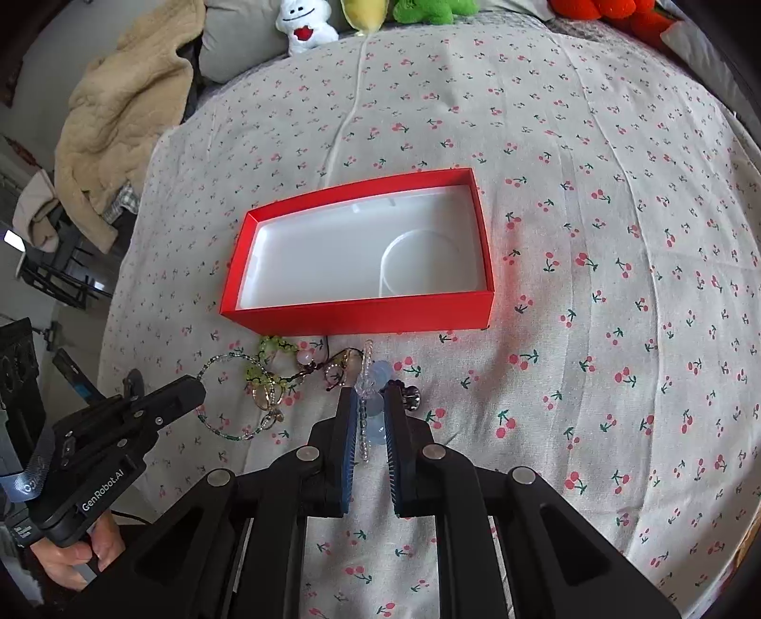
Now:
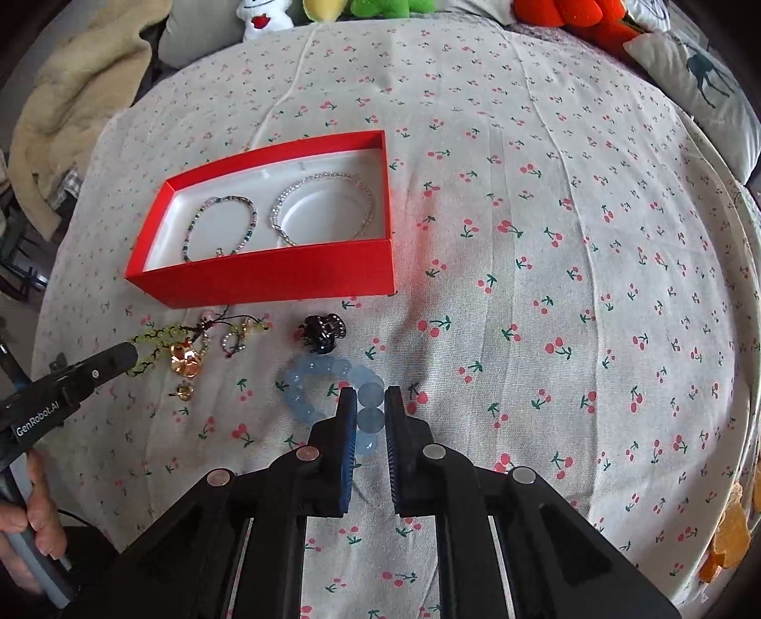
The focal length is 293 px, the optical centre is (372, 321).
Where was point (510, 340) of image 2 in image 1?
[585, 371]
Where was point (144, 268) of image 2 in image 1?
[238, 302]
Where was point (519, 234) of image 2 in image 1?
[594, 266]
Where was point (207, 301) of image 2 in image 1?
[304, 332]
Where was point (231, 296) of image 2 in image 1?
[331, 329]
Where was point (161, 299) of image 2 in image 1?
[256, 330]
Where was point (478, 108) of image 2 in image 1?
[545, 126]
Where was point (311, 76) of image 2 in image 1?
[373, 92]
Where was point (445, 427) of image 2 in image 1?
[529, 450]
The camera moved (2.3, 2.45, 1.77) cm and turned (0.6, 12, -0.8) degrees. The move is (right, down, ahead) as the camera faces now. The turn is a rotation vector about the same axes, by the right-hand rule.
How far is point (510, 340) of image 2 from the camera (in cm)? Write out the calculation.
In image 1: (585, 371)
Lens distortion: too large to triangulate
Depth ~ 15.8 cm
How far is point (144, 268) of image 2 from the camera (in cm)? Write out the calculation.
In image 1: (238, 302)
Lens distortion: too large to triangulate
Depth ~ 16.1 cm
